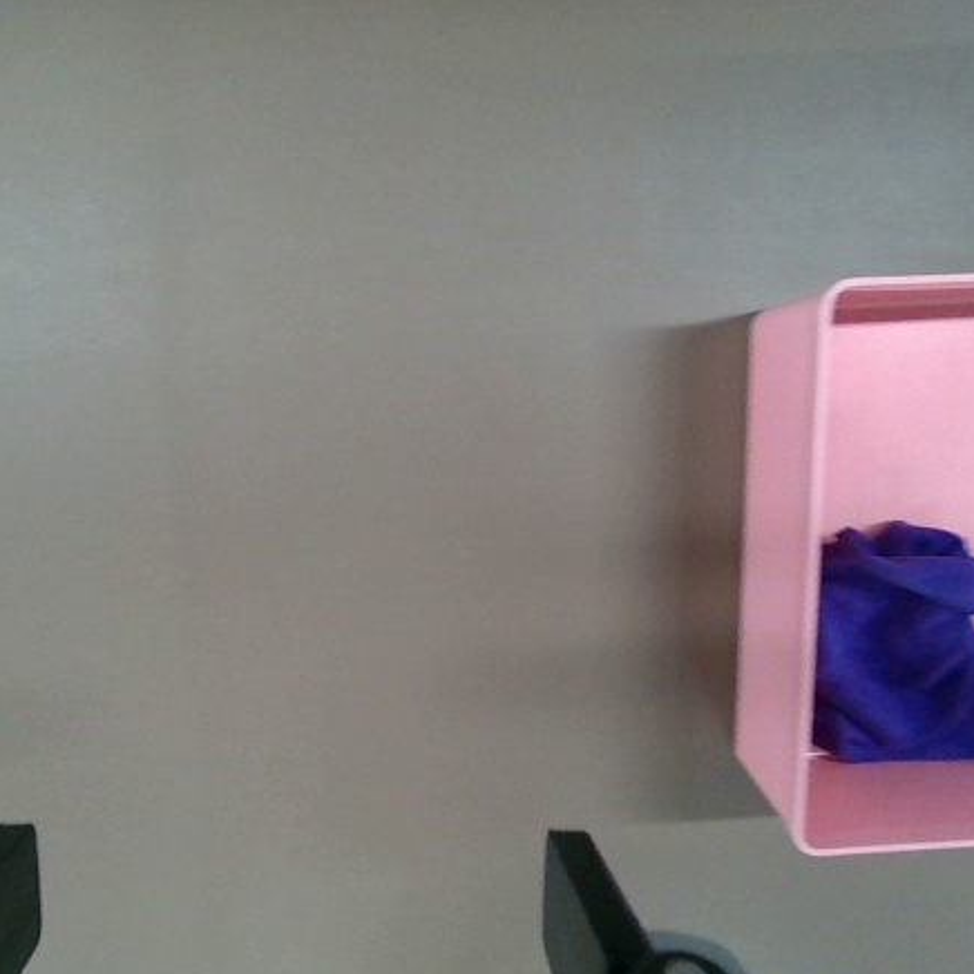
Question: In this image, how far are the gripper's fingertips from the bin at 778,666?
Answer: 17.1 in in a straight line.

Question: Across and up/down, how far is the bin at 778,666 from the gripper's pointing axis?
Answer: It's 10.4 in to the right and 2.3 in down in the gripper's frame.

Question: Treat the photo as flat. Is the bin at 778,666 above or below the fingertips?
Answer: The bin at 778,666 appears above the fingertips in the photo.

